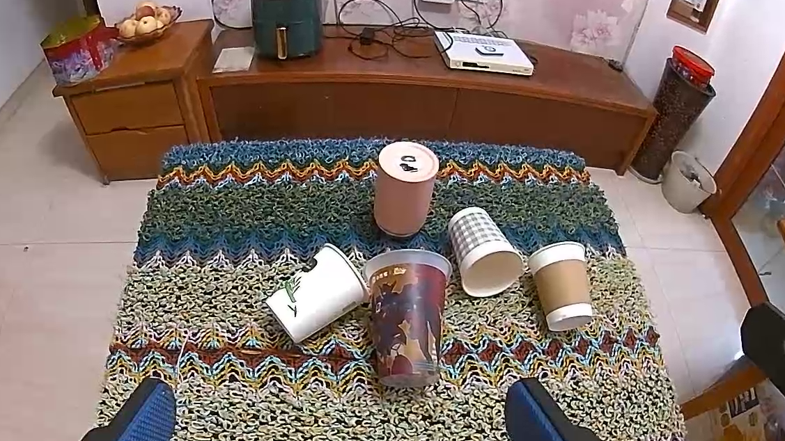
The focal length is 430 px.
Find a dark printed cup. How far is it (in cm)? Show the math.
Pixel: (407, 317)
Edges: (369, 321), (442, 318)
Apparent span = √((442 − 369)² + (321 − 318)²) = 73 px
True span ≈ 6.8 cm
Distance from the camera = focal length × true span ÷ apparent span = 430 × 6.8 ÷ 73 = 40.1 cm
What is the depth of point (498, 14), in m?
1.414
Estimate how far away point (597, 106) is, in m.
1.296
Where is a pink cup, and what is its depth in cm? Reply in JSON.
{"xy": [404, 199], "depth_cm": 45.3}
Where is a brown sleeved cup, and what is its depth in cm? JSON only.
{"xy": [563, 286], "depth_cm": 40.9}
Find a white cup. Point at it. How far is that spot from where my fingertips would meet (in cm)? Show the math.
Where the fingertips would meet: pixel (335, 375), depth ≈ 13.1 cm
White cup: pixel (320, 293), depth ≈ 40.1 cm
Ahead = object depth − fingertip depth = 40.1 − 13.1 = 27.0 cm
Right of the fingertips ≈ -1.5 cm
Down from the fingertips ≈ -0.7 cm
Total distance = √(ahead² + right² + down²) = √(27.0² + (-1.5)² + (-0.7)²) = 27.1 cm
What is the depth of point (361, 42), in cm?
139.5
